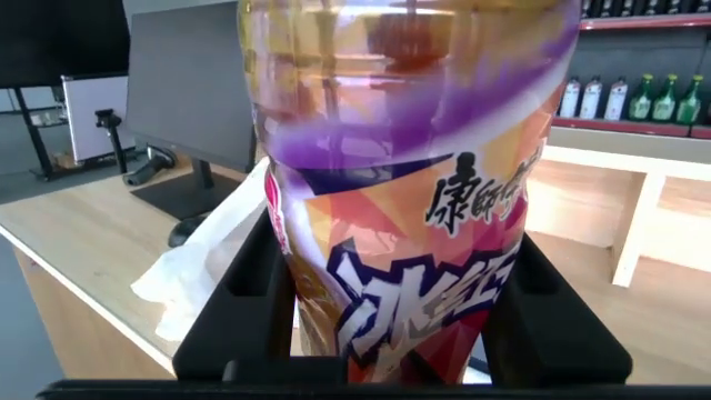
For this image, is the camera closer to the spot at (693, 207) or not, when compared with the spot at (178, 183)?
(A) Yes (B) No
A

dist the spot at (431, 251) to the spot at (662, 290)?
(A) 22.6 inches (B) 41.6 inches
A

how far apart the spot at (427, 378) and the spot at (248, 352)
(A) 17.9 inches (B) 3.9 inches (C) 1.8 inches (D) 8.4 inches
C

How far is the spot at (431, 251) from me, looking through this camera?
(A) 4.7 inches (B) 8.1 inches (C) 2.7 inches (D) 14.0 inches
C

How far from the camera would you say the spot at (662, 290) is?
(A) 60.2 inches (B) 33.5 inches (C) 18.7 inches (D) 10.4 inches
C

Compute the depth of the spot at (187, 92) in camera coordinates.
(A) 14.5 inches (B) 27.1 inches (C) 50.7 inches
B

